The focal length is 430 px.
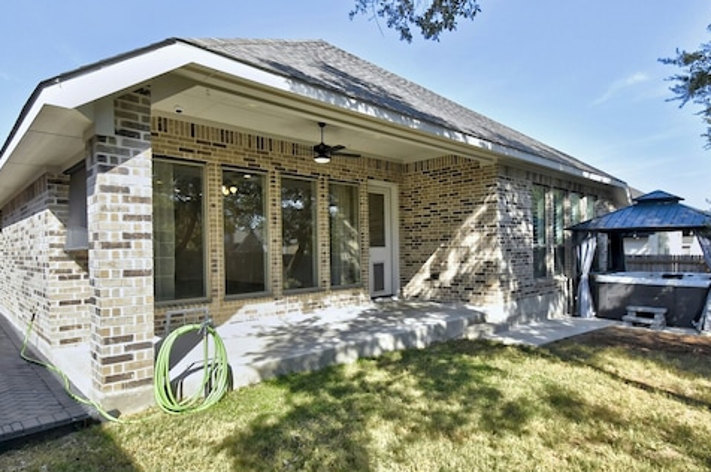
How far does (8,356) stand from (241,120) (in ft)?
14.1

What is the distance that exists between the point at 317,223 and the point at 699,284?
7066 mm

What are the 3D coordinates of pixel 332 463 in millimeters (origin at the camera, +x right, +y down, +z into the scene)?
(-154, 1561, 2942)

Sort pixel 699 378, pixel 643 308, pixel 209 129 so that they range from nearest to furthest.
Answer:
pixel 699 378 → pixel 209 129 → pixel 643 308

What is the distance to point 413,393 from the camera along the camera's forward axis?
168 inches

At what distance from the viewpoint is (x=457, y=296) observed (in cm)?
827

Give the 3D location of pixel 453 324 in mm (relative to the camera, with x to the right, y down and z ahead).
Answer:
(1573, 1413, 6765)

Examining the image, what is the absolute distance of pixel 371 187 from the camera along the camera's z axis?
29.2ft

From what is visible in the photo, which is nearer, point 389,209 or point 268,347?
point 268,347

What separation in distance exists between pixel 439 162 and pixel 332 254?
2922 millimetres

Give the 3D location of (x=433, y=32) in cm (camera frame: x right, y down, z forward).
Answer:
(111, -287, 593)

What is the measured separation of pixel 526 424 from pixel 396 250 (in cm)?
589

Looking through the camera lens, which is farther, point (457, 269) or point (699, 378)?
point (457, 269)

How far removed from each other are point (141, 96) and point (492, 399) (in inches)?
169

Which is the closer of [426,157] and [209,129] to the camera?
[209,129]

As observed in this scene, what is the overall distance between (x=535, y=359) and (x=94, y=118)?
5537mm

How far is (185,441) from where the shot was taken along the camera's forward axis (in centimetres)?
325

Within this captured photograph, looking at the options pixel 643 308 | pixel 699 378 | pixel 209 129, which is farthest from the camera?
pixel 643 308

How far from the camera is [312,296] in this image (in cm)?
751

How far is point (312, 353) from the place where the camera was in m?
5.02

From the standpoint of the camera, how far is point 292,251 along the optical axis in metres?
7.33

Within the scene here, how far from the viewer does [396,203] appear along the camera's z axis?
9260 millimetres

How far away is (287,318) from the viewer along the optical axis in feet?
22.8
